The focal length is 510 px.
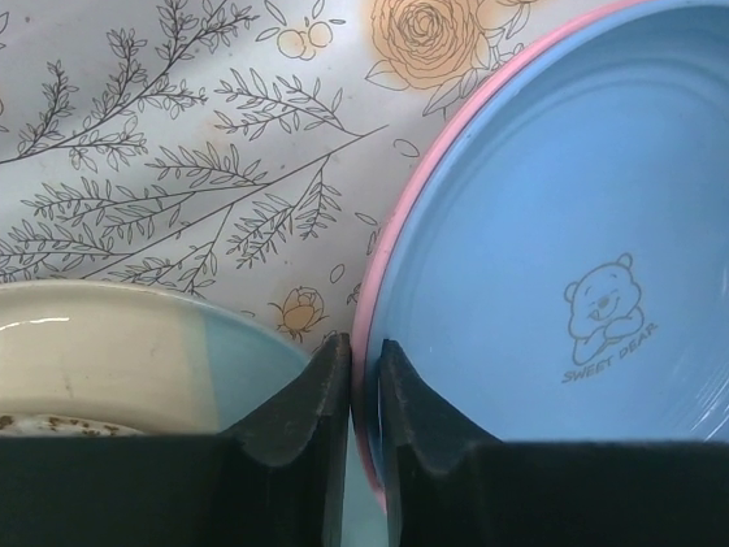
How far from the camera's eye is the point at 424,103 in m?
0.19

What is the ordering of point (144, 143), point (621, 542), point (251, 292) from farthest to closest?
point (251, 292) → point (144, 143) → point (621, 542)

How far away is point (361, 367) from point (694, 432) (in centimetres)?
16.4

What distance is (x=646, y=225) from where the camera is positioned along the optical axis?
0.586 ft

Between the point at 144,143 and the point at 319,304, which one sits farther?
the point at 319,304

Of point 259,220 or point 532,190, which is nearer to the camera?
point 532,190

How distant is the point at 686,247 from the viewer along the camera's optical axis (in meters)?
0.19

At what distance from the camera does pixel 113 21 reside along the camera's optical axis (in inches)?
6.58

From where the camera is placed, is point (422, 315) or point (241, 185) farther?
point (241, 185)

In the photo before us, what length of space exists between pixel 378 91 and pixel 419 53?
19mm

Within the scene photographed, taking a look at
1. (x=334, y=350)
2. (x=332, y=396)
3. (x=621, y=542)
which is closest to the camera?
(x=621, y=542)

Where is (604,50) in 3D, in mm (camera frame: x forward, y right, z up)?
(142, 67, 62)

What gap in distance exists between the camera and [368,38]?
18.0cm

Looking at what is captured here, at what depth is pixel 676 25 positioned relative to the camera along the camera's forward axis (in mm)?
141

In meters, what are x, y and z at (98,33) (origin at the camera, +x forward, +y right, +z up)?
(0.167, -0.087, 0.078)

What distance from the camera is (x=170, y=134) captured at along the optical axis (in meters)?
0.18

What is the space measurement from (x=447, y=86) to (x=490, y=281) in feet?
0.25

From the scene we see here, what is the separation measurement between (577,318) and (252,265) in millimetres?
123

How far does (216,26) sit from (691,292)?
0.653ft

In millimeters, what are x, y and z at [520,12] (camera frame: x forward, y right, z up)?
(185, 56, 94)

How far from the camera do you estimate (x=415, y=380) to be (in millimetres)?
109

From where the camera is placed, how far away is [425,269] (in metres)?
0.15
